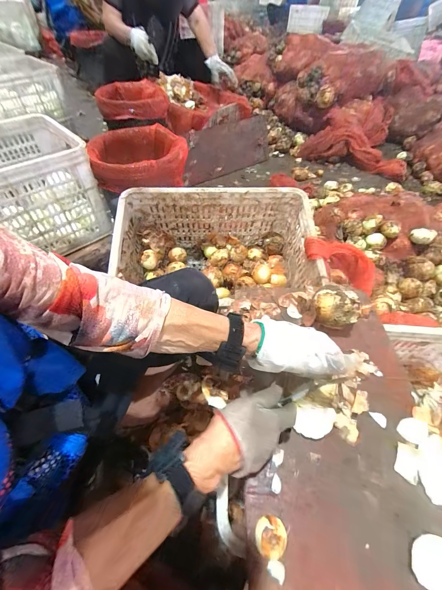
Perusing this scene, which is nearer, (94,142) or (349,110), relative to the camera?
(94,142)

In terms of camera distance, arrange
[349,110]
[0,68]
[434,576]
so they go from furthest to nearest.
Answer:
[349,110], [0,68], [434,576]

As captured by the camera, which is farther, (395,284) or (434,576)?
(395,284)

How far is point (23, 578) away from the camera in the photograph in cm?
20.2

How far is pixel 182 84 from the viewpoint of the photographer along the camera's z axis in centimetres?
137.0

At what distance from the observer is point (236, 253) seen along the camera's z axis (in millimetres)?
870

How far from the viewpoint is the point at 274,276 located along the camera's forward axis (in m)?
0.839

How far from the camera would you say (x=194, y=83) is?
5.166 ft

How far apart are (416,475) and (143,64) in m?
2.132

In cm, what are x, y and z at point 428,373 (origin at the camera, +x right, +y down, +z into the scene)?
(47.2, 17.9, 58.1)

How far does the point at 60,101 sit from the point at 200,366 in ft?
4.739

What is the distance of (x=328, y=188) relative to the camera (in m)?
1.320

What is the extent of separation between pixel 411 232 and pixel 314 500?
3.135 ft

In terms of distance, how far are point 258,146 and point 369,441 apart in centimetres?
165.3

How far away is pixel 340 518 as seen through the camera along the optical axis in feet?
1.100

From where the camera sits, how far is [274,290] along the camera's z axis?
21.94 inches

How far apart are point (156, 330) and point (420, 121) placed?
232.5 cm

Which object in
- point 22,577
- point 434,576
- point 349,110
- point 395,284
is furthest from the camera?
point 349,110

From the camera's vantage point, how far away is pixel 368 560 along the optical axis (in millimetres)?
310

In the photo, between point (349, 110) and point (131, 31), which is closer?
point (131, 31)

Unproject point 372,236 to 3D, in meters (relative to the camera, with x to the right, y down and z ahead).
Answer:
(0.562, -0.216, 0.949)

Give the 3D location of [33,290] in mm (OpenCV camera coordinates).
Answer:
(-171, -4, 233)

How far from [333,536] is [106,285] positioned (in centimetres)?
41.8
